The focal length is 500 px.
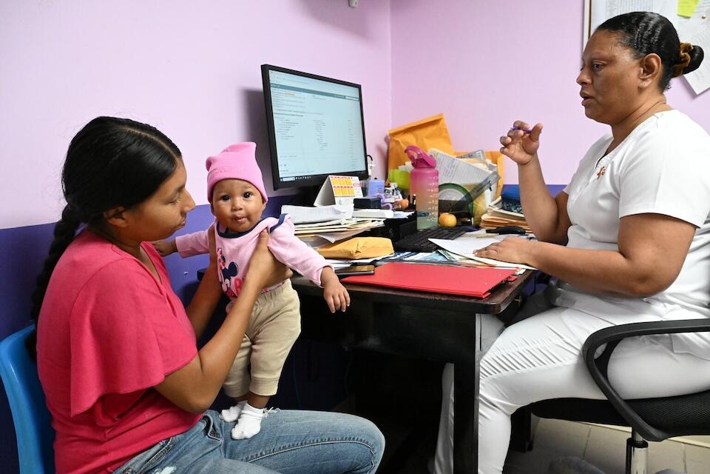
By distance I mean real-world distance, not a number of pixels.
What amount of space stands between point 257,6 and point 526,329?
1.26m

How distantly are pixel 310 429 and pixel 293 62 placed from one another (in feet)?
4.13

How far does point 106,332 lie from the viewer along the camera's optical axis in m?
0.73

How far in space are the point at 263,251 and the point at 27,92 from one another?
1.83 ft

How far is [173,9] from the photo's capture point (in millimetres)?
1297

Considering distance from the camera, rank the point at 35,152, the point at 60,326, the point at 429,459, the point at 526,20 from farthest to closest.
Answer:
the point at 526,20 > the point at 429,459 > the point at 35,152 > the point at 60,326

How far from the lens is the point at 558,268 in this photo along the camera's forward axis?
1.21 m

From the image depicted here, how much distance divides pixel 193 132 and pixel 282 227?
0.48 meters

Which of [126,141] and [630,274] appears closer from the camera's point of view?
[126,141]

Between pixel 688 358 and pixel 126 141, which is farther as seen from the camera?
pixel 688 358

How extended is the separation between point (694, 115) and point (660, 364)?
54.5 inches

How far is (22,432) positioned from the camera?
818 mm

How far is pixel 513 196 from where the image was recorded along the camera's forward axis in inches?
82.4

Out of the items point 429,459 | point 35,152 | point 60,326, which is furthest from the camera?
point 429,459

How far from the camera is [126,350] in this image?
733 millimetres

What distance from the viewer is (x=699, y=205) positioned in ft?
3.45

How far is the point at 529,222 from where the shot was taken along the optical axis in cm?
164

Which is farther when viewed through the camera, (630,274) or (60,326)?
(630,274)

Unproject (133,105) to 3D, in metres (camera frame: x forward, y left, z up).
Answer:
(1.20, 0.54, 0.32)

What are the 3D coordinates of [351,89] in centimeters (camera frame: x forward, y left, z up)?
(195, 1, 58)

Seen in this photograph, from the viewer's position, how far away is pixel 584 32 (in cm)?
211

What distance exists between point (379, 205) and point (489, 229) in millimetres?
453

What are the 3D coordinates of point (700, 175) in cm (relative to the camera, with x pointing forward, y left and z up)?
(106, -74, 13)
